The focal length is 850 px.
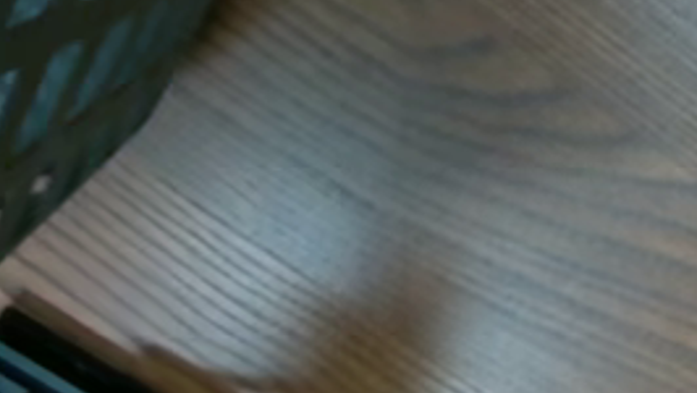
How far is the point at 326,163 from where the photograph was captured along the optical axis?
32.4cm

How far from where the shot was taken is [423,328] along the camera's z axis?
13.36 inches

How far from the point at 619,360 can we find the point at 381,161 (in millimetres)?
121

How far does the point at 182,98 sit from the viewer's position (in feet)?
1.077

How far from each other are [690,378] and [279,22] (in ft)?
0.678

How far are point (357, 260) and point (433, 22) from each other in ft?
0.321

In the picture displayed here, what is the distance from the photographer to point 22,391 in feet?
1.212

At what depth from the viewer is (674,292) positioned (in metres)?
0.309

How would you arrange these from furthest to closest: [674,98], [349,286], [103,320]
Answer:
[103,320] > [349,286] > [674,98]

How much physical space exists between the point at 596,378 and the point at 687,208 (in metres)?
0.079

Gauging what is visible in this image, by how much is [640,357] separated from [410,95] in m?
0.136

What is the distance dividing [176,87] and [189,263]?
0.233 feet

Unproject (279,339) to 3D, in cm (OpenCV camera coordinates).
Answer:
(-2.6, 5.7, 35.7)

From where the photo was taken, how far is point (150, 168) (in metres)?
0.342

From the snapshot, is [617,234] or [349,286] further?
[349,286]

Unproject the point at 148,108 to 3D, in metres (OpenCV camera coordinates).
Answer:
(-0.068, -0.031, 0.315)

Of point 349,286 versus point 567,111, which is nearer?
point 567,111

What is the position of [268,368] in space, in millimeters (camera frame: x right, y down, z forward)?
(-30, 69, 362)

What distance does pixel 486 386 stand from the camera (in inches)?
13.46

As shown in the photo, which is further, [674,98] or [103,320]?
[103,320]

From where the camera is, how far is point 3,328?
37.5 centimetres

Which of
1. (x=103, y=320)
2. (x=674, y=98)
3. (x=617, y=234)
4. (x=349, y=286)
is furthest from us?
(x=103, y=320)

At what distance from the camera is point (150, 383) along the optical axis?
356mm
